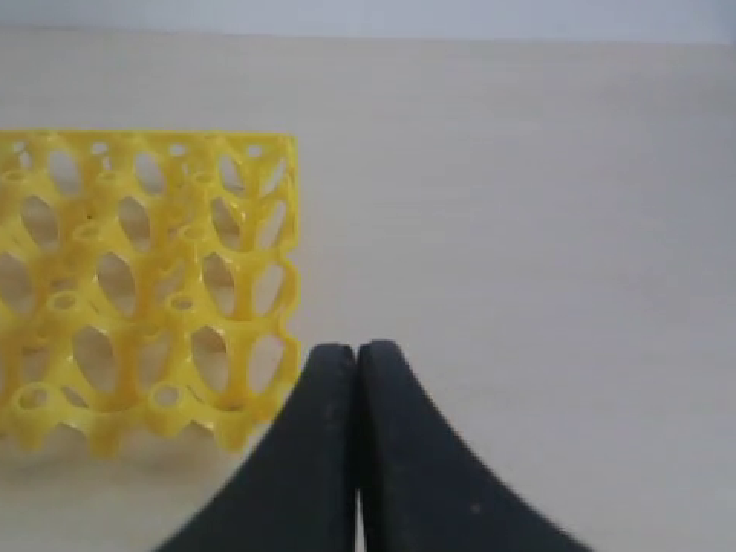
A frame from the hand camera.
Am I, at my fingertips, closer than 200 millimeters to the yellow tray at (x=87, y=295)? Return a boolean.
false

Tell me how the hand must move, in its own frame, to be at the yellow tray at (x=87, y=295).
114 millimeters to the left, then 90 millimeters down, then 201 millimeters forward

